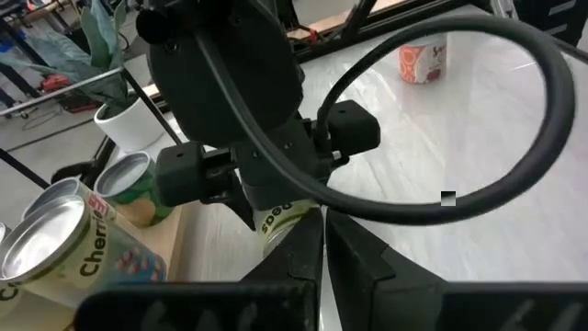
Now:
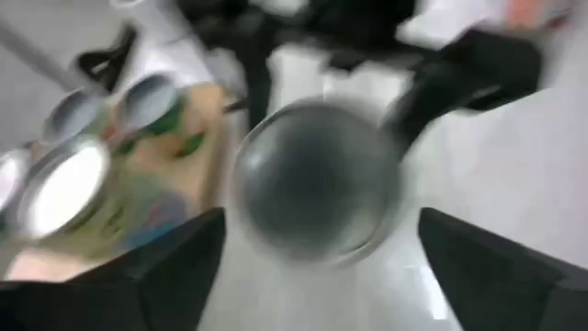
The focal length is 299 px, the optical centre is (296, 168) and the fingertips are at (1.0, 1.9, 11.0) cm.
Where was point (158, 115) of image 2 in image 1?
[134, 181]
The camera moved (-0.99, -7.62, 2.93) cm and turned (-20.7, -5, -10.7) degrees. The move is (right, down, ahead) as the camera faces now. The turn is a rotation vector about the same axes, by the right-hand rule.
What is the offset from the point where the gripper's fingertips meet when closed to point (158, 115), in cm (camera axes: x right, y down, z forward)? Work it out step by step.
Same point in image 1: (134, 181)
Lens distortion: small
With the camera's turn undone = (134, 181) rotated by (20.7, 5, 10.7) degrees = (167, 42)
Parallax in y = 42 - 115 = -73 px
Pixels from centre = 42 - 168 = -126 px
Depth = (focal length · move down - pixels from centre · move ahead) / parallax = (299 · (-7.62) - (-126) · 2.93) / (-73) = (-2278.38 - (-369.18)) / (-73) = -1909.2 / (-73) = 26.2 cm
Right of the camera = (x - centre x) · depth / focal length = (158 - 296) · 26.2 / 299 = -12.1 cm
Down from the camera = (y - centre y) · depth / focal length = (115 - 168) · 26.2 / 299 = -4.6 cm
From the fingertips = (right, down, depth) - fingertips = (-12.1, -4.6, 26.2) - (1.0, 1.9, 11.0) = (-13.1, -6.5, 15.2) cm
Between the fingers? no
